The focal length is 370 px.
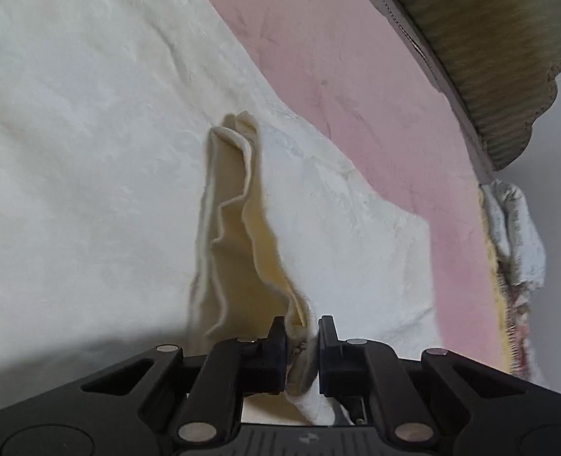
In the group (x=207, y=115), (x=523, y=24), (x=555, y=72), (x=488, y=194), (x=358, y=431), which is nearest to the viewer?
(x=358, y=431)

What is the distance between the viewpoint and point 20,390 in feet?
0.288

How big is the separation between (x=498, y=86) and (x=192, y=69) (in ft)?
5.923

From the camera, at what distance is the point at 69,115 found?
125mm

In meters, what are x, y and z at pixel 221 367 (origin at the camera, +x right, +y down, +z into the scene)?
(-0.015, 0.035, 0.087)

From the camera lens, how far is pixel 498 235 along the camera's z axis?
3.069 feet

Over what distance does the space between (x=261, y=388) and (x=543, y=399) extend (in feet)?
0.237

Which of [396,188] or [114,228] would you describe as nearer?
[114,228]

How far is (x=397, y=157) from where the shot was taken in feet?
1.418

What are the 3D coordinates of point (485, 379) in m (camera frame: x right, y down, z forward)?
(0.050, 0.037, 0.075)

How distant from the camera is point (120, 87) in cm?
14.6

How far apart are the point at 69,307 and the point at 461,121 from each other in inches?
61.42

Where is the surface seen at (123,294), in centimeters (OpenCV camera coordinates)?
(-6.0, 2.5, 13.0)

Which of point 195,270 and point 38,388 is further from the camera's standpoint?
point 195,270

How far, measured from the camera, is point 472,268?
577mm

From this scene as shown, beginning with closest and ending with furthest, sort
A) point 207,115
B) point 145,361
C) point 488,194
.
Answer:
point 145,361, point 207,115, point 488,194

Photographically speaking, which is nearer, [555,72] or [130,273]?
[130,273]

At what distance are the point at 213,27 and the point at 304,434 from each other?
0.687 ft

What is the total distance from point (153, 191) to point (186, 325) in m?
0.058

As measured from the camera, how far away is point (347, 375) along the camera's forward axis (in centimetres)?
9.8

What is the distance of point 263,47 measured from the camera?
271mm

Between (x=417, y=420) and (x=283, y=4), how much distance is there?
376mm

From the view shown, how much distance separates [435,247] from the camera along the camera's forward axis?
1.443 feet
